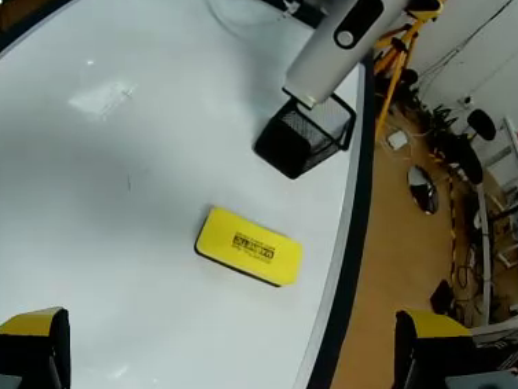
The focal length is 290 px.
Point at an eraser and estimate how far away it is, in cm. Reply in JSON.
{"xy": [250, 246], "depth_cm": 29.1}
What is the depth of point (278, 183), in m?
0.364
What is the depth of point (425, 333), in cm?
6.4
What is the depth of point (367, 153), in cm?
45.2
